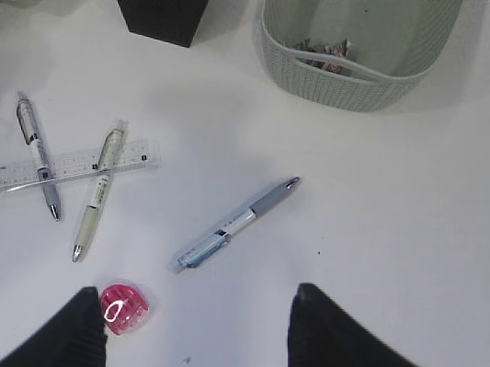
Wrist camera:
(1) Would tapping the pink sharpener from the right move it closer to the middle of the image?
Solution: no
(2) Which side of the image, left or right, is farther from the pink sharpener?
Solution: right
